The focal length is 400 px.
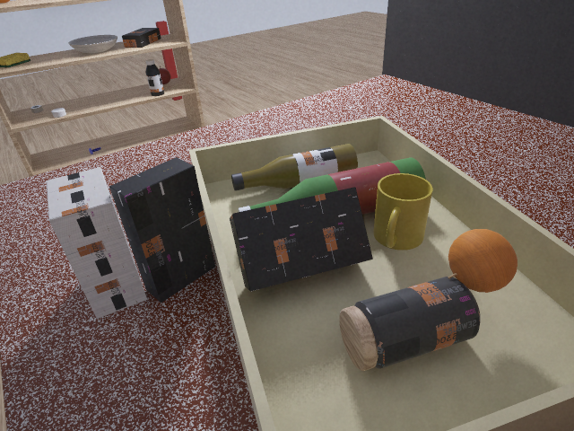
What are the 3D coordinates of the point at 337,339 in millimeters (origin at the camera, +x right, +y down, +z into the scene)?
(59, 145, 467)

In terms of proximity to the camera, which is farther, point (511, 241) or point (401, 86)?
point (401, 86)

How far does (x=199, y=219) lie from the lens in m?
0.528

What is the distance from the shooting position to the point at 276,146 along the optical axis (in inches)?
30.85

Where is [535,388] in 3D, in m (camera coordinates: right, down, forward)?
(0.253, 0.176, 0.406)

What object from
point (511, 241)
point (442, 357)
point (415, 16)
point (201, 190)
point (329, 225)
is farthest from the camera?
point (415, 16)

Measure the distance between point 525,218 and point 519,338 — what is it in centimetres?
15.8

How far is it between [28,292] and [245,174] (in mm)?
374

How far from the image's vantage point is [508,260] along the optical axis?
0.411 meters

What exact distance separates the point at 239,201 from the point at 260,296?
0.240 metres

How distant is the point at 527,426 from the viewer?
0.328 metres

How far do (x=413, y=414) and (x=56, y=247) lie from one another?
0.575 meters

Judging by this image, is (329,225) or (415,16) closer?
(329,225)

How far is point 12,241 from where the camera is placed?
663 mm

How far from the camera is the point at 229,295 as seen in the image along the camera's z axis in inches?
17.13

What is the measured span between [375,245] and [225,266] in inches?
9.58

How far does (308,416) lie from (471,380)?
17.5 centimetres

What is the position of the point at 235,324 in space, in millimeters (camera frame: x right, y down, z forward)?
(-52, 110, 402)

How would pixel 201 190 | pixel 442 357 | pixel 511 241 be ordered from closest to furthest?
1. pixel 442 357
2. pixel 511 241
3. pixel 201 190

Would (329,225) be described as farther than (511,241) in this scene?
No

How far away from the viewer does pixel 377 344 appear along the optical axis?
0.397 m

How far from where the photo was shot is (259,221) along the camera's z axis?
49.3 cm

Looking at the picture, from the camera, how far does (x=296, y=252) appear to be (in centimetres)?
49.9
